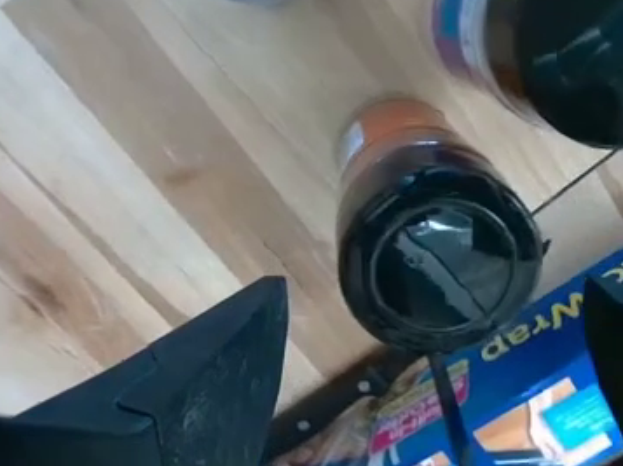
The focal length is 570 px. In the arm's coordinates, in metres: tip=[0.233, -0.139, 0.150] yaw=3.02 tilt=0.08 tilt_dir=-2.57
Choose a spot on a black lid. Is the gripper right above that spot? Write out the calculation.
Black lid: at (438, 264)
Spot straight below the gripper: (433, 274)
Gap right in the image ≈ 0.001 m
Gap up in the image ≈ 0.002 m
Image right, in the arm's axes = (cos(yaw), sin(yaw)) = (cos(3.02), sin(3.02)) = (-0.993, 0.121)
Image up, in the arm's axes = (-sin(yaw), cos(yaw)) = (-0.121, -0.993)
Move = gap right × image right + gap up × image up = 0.001 × (-0.993, 0.121) + 0.002 × (-0.121, -0.993) = (-0.001, -0.002) m
Target = tip + move = (0.233, -0.139) + (-0.001, -0.002) = (0.232, -0.141) m
Distance to move = √((-0.001)² + (-0.002)²) = 0.002 m
Lined up (within 0.02 m)? 0.002 < 0.02, so yes
